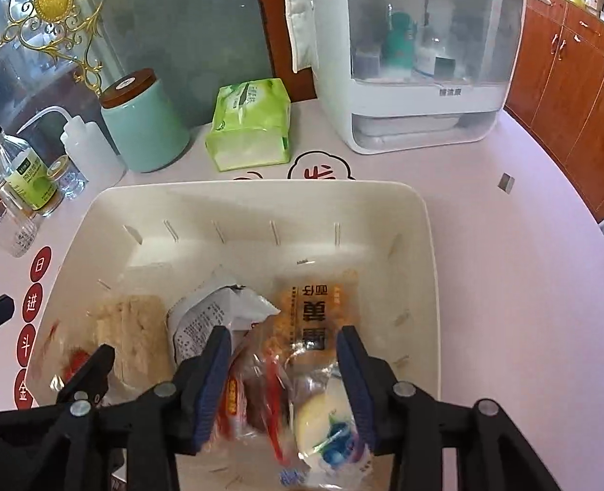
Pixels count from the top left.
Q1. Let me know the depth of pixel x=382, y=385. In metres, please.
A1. 0.079 m

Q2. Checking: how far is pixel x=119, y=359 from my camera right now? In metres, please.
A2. 0.198 m

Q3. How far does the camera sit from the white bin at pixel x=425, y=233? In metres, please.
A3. 0.198 m

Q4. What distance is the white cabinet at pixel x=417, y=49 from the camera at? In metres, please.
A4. 0.256 m

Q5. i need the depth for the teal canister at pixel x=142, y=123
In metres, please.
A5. 0.330 m

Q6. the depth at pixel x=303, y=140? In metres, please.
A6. 0.392 m

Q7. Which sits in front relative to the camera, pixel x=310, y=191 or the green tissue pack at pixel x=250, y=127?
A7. pixel x=310, y=191

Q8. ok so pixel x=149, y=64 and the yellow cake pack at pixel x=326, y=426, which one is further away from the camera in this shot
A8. pixel x=149, y=64

